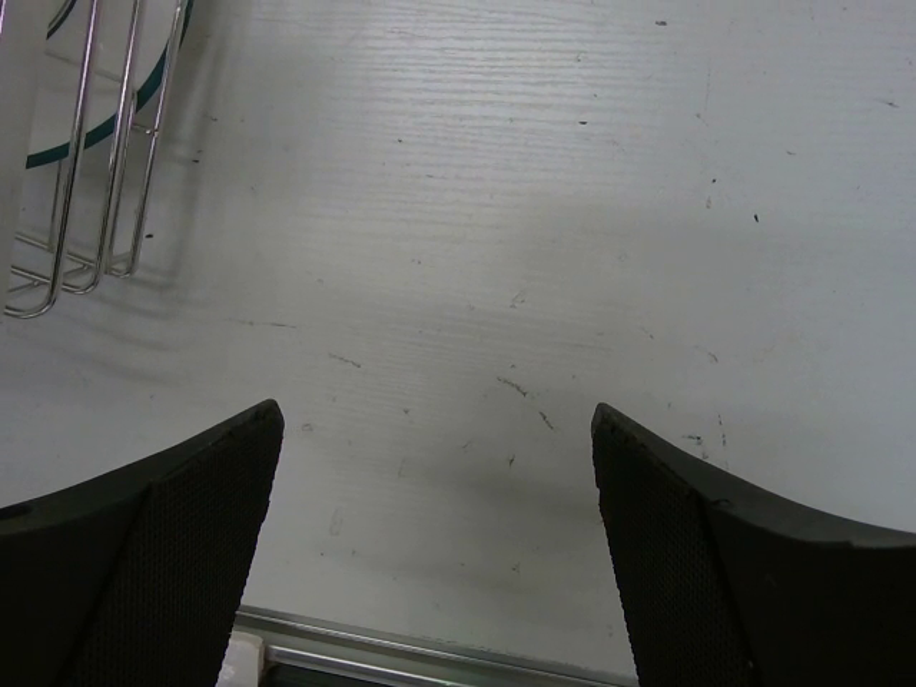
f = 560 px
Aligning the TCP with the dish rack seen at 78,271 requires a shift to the left.
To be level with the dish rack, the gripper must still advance 12 cm.
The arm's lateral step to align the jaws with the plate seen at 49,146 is 19 cm left.
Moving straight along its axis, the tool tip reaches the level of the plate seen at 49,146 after 16 cm.
